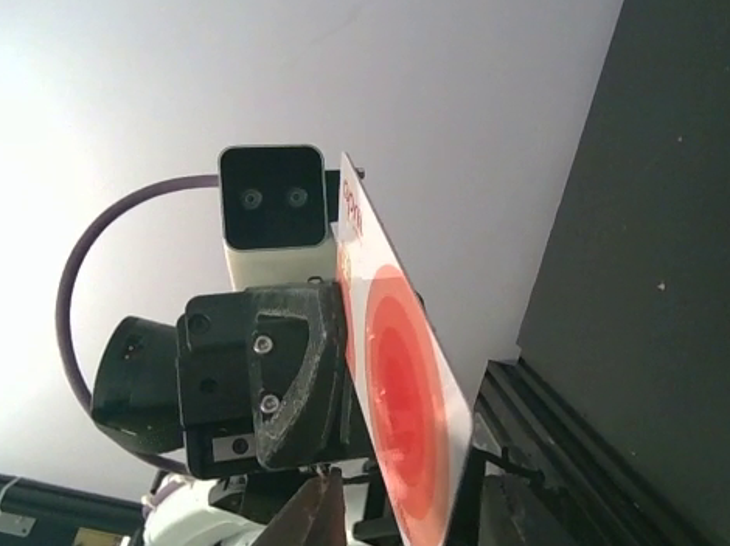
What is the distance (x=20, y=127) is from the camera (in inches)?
26.68

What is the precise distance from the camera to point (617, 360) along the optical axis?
0.439 m

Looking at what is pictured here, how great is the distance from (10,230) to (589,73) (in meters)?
0.675

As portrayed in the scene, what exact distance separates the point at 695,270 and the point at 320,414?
11.54 inches

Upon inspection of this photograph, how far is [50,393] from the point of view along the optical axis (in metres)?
0.728

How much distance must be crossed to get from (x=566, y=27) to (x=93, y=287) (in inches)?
23.89

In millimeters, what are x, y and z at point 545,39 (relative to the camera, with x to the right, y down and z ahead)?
(203, -262, 679)

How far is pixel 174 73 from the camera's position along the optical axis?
0.675 metres

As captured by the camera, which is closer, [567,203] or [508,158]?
[567,203]

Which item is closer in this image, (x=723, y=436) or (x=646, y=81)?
(x=723, y=436)

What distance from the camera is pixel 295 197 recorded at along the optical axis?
0.248 meters

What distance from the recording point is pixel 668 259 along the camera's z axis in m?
0.405

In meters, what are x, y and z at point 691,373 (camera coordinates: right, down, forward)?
(0.194, 0.059, 0.348)

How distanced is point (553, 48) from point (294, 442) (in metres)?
0.621

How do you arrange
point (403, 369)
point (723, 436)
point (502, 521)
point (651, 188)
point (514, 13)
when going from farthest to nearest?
point (514, 13)
point (651, 188)
point (723, 436)
point (403, 369)
point (502, 521)

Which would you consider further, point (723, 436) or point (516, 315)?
point (516, 315)

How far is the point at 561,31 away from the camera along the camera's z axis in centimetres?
67.8

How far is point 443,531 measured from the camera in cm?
9.3

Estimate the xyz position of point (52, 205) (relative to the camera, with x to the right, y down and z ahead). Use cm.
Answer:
(-34.7, -7.5, 69.2)

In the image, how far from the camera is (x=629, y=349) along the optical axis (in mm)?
425

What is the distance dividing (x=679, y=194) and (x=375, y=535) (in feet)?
1.025

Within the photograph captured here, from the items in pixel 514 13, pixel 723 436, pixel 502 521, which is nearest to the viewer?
pixel 502 521

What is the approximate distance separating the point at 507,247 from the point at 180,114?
0.397 metres
